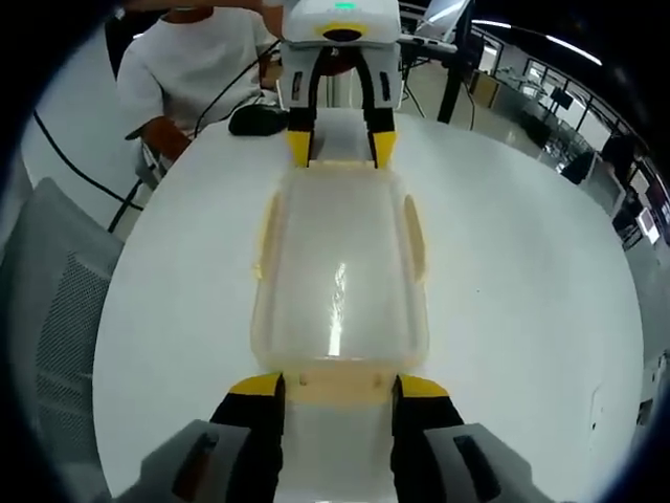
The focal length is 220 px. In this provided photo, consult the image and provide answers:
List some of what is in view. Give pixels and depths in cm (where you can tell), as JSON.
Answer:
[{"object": "container", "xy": [337, 267], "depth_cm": 15.8}, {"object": "grey mesh chair", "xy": [52, 314]}, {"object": "dark computer mouse", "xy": [259, 121], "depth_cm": 24.1}, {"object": "white shirt", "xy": [183, 73]}, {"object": "table", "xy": [523, 272], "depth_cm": 15.7}]

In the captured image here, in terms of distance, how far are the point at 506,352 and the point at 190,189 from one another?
1.151ft

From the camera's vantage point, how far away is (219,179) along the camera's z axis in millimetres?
209

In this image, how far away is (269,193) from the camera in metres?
0.194

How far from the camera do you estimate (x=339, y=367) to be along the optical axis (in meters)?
0.115

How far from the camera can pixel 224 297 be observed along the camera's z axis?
14.5 centimetres

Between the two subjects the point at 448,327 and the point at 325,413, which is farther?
the point at 448,327

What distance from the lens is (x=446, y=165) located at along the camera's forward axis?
8.94 inches

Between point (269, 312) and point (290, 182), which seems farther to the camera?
point (290, 182)

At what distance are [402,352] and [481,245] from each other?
12.4 centimetres

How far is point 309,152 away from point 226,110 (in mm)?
598

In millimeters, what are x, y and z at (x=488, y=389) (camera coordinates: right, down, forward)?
(109, 87, 113)

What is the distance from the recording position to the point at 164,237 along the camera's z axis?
6.78 inches

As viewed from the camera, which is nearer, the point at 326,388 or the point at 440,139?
the point at 326,388

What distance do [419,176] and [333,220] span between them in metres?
0.114

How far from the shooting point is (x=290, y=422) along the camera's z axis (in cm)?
10.7

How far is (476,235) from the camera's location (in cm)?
17.5

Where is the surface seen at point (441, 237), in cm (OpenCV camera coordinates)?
(8.9, -2.6, 17.3)
